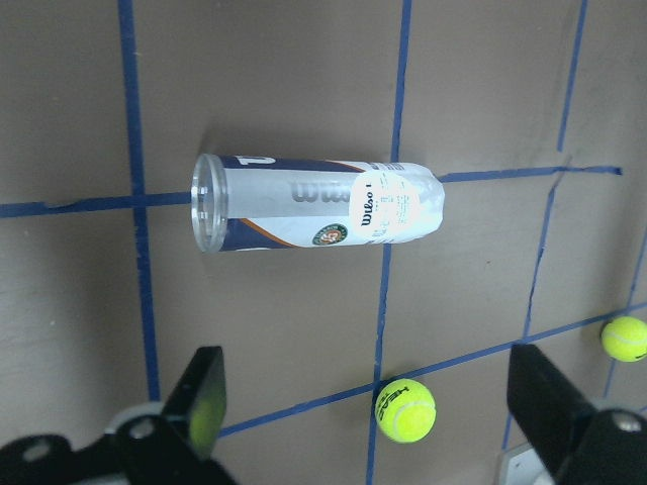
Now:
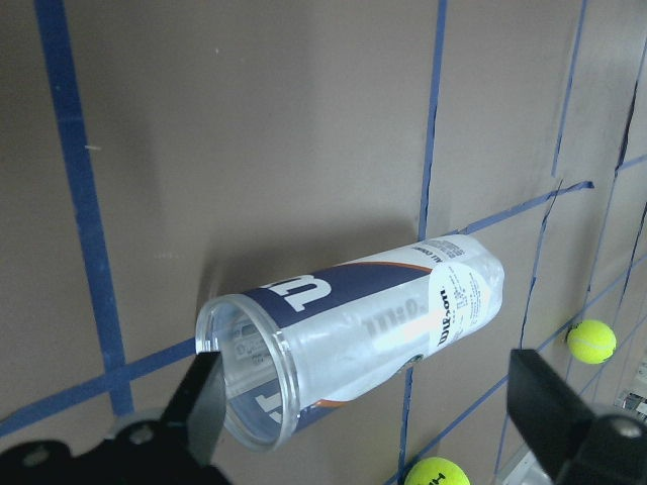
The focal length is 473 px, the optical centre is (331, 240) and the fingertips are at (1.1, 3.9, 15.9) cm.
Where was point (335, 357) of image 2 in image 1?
[259, 195]
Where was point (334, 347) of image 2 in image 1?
[260, 188]
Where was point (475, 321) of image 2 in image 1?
[403, 221]
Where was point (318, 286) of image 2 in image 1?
[266, 159]
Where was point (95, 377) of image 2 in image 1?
[125, 196]
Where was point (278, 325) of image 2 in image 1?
[223, 166]
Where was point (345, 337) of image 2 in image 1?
[270, 186]
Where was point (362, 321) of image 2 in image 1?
[287, 182]
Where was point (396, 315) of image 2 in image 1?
[319, 188]
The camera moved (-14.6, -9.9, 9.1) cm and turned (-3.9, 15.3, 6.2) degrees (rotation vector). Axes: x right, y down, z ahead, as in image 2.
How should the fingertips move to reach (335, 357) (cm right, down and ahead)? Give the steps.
In image 1: (259, 195)
Lens distortion: small
Without the rotation = (259, 195) rotated by (3.9, -15.3, -6.2) degrees = (113, 173)
Shift in x = 113 − 335 = -222 px
Pixels from centre = 113 − 331 = -218 px
Depth = (focal length × move right − pixels from centre × move ahead) / shift = (473 × (-14.6) − (-218) × 9.1) / (-222) = (-6905.8 − (-1983.8)) / (-222) = -4922 / (-222) = 22.2 cm
Right of the camera = (x − centre x) × depth / focal length = (335 − 331) × 22.2 / 473 = 0.2 cm
Down from the camera = (y − centre y) × depth / focal length = (357 − 240) × 22.2 / 473 = 5.5 cm
From the fingertips = (right, down, depth) − fingertips = (0.2, 5.5, 22.2) − (1.1, 3.9, 15.9) = (-0.9, 1.6, 6.3) cm
Would the fingertips close on that exact spot? no
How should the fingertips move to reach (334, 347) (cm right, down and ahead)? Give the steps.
In image 1: (260, 188)
Lens distortion: small
Without the rotation = (260, 188) rotated by (3.9, -15.3, -6.2) degrees = (113, 165)
Shift in x = 113 − 334 = -221 px
Pixels from centre = 113 − 331 = -218 px
Depth = (focal length × move right − pixels from centre × move ahead) / shift = (473 × (-14.6) − (-218) × 9.1) / (-221) = (-6905.8 − (-1983.8)) / (-221) = -4922 / (-221) = 22.3 cm
Right of the camera = (x − centre x) × depth / focal length = (334 − 331) × 22.3 / 473 = 0.1 cm
Down from the camera = (y − centre y) × depth / focal length = (347 − 240) × 22.3 / 473 = 5.0 cm
From the fingertips = (right, down, depth) − fingertips = (0.1, 5.0, 22.3) − (1.1, 3.9, 15.9) = (-1.0, 1.1, 6.4) cm
Would the fingertips close on that exact spot? no
